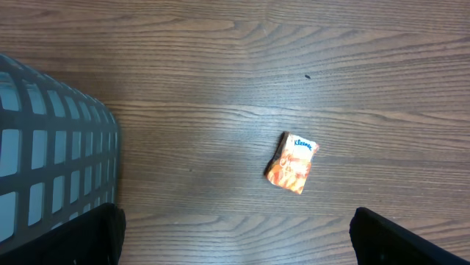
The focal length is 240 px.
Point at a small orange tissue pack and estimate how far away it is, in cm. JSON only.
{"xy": [289, 168], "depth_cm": 32.4}
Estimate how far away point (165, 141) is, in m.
0.347
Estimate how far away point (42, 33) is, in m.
0.339
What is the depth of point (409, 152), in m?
0.362
